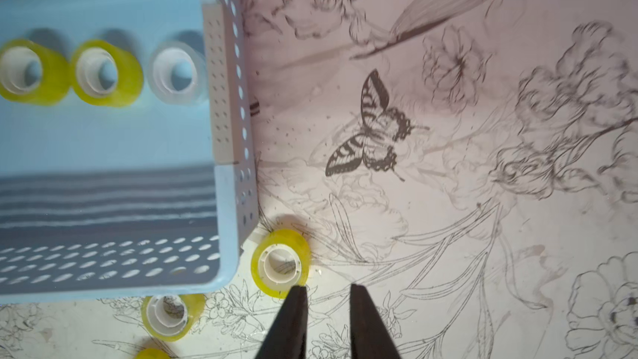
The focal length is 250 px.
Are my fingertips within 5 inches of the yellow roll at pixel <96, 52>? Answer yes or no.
no
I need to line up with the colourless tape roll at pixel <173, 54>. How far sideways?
Close to 12.7 centimetres left.
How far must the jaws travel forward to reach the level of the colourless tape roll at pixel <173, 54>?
Estimated 15.4 centimetres.
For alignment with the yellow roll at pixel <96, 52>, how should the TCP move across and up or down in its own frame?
It's 19.0 centimetres left and 6.9 centimetres up in the gripper's frame.
